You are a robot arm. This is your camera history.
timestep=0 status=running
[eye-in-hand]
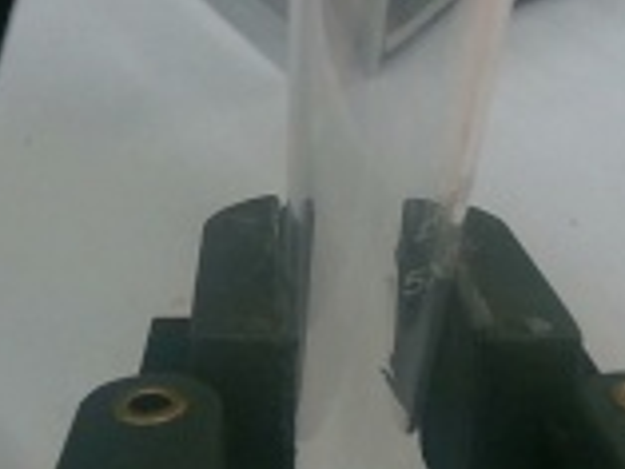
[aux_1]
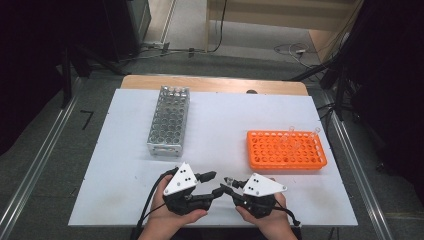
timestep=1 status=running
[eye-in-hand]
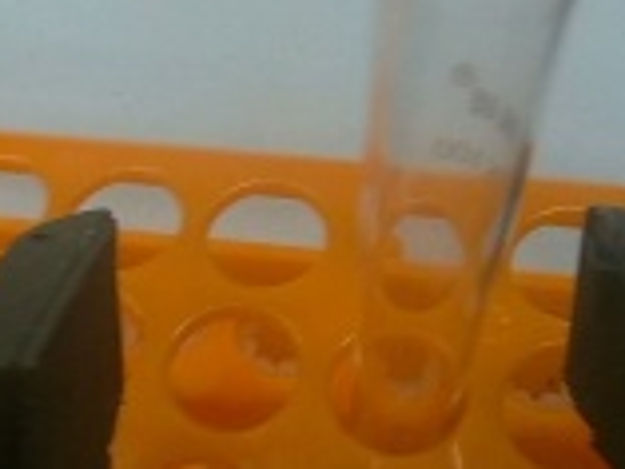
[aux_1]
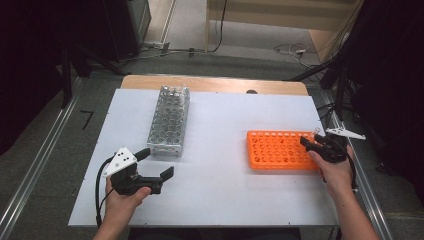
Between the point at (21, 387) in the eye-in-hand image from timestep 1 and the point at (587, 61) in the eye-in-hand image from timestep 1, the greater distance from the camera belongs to the point at (587, 61) in the eye-in-hand image from timestep 1.
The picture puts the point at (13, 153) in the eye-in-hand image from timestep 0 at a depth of 254 mm.
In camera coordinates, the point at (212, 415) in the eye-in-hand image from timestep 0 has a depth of 71 mm.
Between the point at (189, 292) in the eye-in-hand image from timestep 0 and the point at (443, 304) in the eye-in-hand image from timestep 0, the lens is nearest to the point at (443, 304) in the eye-in-hand image from timestep 0.
